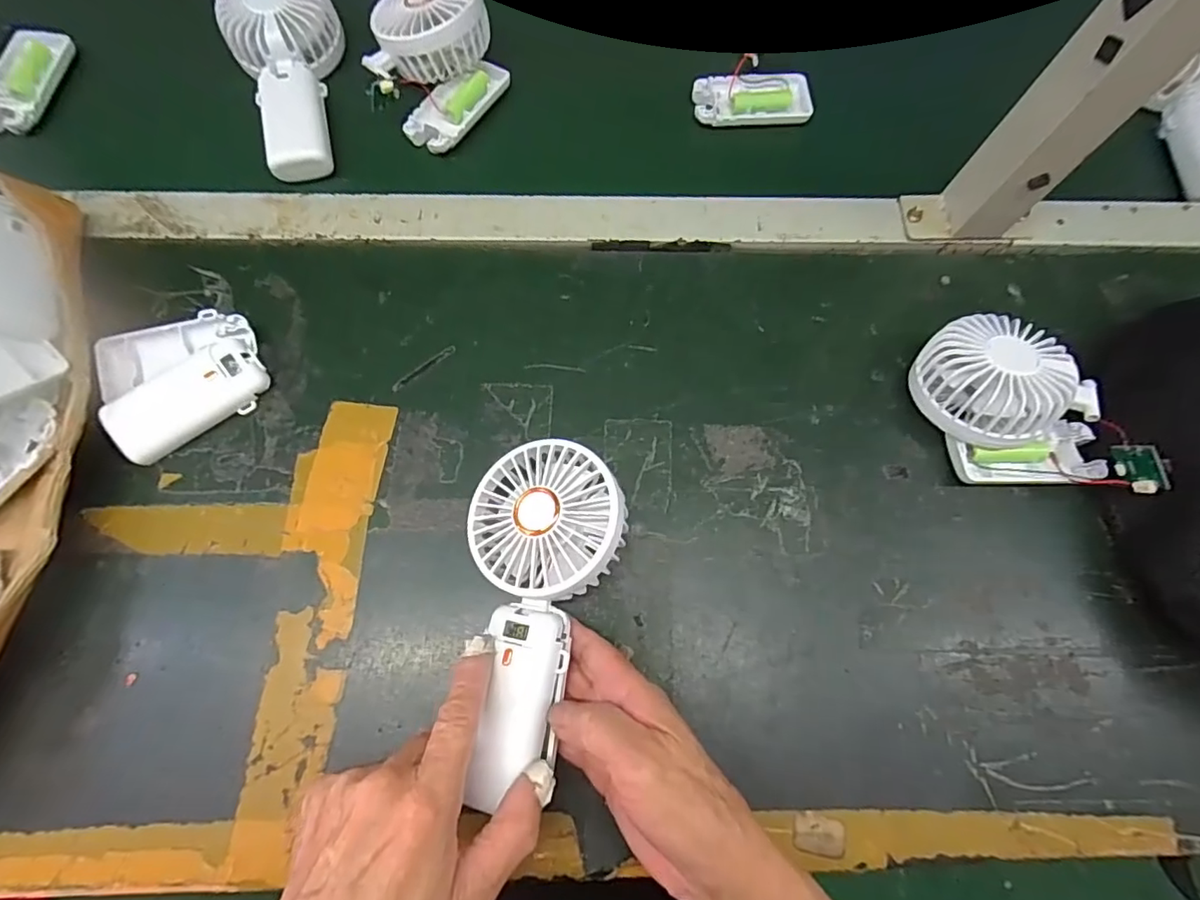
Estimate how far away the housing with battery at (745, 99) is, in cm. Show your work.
Opposite edges: (692, 102), (811, 98)
True span: about 9.9 cm
Apparent span = sqrt((811 - 692)^2 + (102 - 98)^2) = 119 px
Focal length: about 560 px
Depth = focal length * true span / apparent span = 560 * 9.9 / 119 = 46.6 cm
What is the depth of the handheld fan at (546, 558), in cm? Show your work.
Opposite edges: (501, 456), (494, 814)
True span: about 18.9 cm
Apparent span = sqrt((501 - 494)^2 + (814 - 456)^2) = 358 px
Depth = focal length * true span / apparent span = 560 * 18.9 / 358 = 29.6 cm
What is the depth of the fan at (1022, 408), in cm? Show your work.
Opposite edges: (973, 314), (1136, 494)
True span: about 15.8 cm
Apparent span = sqrt((1136 - 973)^2 + (494 - 314)^2) = 243 px
Depth = focal length * true span / apparent span = 560 * 15.8 / 243 = 36.4 cm
